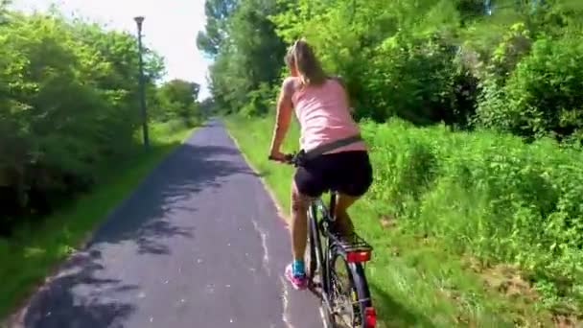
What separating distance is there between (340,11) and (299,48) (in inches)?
467

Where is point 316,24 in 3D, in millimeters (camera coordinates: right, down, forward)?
(637, -3500, 16078)

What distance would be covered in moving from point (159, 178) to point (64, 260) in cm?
893

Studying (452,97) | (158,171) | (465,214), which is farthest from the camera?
(158,171)

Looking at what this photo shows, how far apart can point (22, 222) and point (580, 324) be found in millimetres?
10297

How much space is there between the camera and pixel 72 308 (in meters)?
5.98

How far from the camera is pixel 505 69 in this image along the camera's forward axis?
39.9 feet

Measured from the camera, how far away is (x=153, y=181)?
53.0 feet

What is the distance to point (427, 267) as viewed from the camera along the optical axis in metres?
6.36

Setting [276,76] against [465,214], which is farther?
[276,76]

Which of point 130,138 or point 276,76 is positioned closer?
point 130,138

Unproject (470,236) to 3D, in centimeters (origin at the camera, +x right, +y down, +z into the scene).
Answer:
(184, 75, 661)

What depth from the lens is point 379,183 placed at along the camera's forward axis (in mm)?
9539

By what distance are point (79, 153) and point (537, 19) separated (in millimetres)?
9779

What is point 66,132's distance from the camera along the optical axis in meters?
13.4

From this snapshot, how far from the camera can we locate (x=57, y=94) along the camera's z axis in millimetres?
13070

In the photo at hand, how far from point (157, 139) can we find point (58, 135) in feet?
81.9

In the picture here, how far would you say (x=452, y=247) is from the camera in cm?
680

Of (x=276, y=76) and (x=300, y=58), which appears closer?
(x=300, y=58)

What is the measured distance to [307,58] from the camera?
14.9 feet

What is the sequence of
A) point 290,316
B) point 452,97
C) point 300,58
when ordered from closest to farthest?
point 300,58
point 290,316
point 452,97

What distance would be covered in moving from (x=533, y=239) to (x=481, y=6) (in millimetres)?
10858

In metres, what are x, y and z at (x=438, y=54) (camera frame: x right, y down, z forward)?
(3.41, -2.54, 14.84)
